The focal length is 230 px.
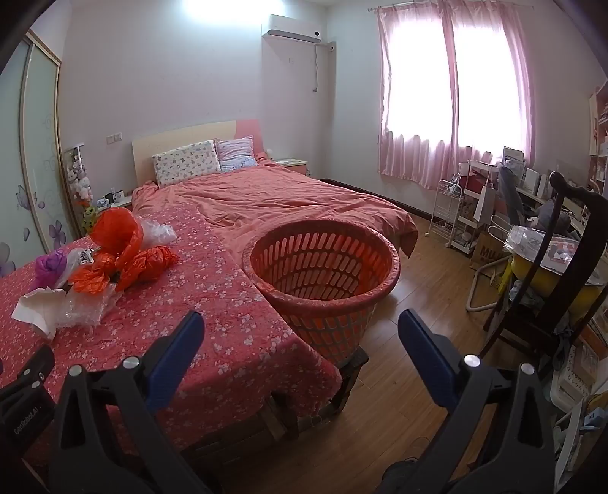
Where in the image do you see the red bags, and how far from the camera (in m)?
(125, 251), 0.273 m

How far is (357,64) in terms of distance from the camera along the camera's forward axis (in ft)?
7.441

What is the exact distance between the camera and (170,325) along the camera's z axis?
9.43 inches

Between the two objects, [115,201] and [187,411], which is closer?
[187,411]

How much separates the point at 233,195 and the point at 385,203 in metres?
1.019

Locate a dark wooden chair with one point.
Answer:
(551, 289)

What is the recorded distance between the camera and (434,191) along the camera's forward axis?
213.9cm

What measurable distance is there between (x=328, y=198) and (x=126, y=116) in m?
2.237

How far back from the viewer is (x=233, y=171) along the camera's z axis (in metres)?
2.150

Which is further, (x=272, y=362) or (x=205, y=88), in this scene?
(x=205, y=88)

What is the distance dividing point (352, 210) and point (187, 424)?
118.7 cm

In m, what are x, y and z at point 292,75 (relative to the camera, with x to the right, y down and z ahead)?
(-0.141, -2.275, 2.449)

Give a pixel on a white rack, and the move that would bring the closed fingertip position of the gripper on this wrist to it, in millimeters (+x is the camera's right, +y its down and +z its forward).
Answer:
(448,213), offset (1488, -400, 1902)

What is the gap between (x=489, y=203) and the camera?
1.297 m

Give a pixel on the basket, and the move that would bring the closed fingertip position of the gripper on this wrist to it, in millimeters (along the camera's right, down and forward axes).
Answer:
[323, 274], offset (50, 26, 447)

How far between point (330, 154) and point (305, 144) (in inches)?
16.20

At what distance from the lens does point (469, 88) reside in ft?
4.429

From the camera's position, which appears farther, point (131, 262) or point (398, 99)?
point (398, 99)

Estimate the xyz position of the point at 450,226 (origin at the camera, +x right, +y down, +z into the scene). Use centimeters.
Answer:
(150.5, -22.8, 203.7)

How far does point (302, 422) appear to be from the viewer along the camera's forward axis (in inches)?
27.22

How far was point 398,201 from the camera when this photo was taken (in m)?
2.582
